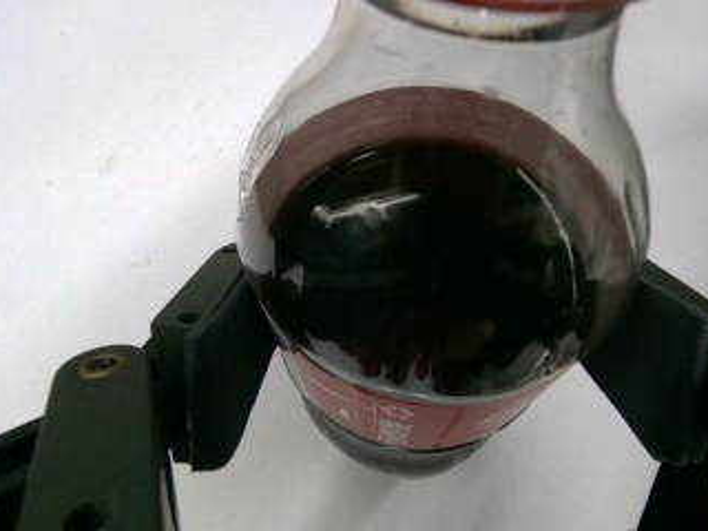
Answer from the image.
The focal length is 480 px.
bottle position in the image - (x=439, y=255)
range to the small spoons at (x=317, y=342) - Not in frame
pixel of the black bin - Not in this picture
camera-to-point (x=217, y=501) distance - 17.2cm
